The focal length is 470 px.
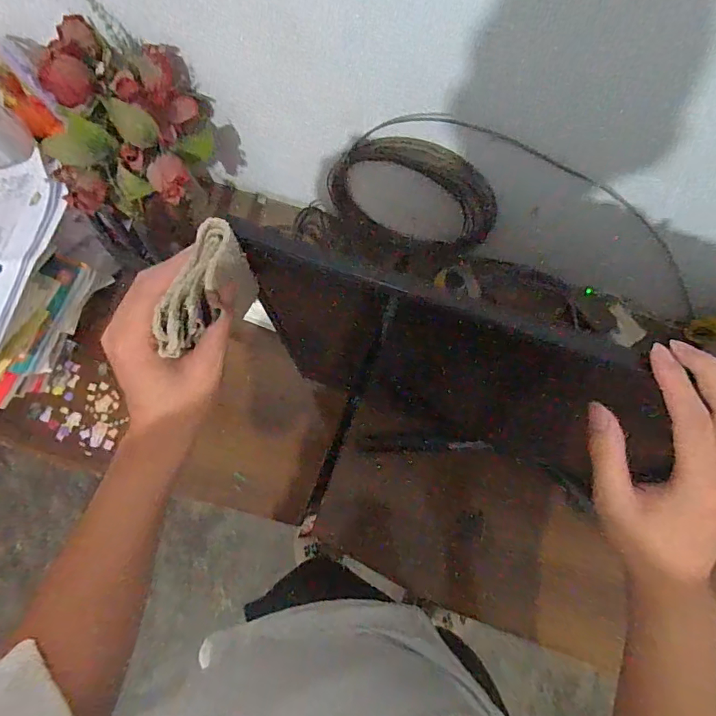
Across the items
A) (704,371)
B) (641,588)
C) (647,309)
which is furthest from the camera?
(647,309)

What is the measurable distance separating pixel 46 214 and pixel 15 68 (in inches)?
8.73

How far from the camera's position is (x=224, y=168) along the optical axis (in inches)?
33.74

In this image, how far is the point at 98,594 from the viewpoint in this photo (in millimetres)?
345

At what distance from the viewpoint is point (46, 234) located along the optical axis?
0.667 m

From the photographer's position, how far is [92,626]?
338 millimetres

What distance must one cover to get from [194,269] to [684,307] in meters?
0.716

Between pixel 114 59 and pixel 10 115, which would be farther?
pixel 10 115

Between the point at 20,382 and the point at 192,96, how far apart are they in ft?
1.702

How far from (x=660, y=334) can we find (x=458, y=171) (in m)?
0.413

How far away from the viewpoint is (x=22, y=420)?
2.535 feet

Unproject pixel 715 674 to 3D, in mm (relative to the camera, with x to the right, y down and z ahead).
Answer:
(227, 200, 293)

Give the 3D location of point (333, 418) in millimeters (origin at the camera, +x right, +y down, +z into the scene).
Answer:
(-41, 103, 801)

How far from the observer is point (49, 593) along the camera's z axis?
1.113 ft

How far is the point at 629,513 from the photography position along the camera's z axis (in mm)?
288

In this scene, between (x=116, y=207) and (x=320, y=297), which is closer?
(x=116, y=207)

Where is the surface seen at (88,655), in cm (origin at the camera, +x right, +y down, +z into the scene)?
(-18.8, 20.7, 33.6)

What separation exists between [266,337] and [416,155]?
0.370m

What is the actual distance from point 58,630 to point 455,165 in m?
0.663

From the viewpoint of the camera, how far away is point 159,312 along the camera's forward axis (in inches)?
12.00

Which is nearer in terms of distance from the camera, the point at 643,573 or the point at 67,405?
the point at 643,573

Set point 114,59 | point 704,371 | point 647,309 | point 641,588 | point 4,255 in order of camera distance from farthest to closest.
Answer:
1. point 647,309
2. point 4,255
3. point 114,59
4. point 641,588
5. point 704,371

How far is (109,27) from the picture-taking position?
1.945 feet
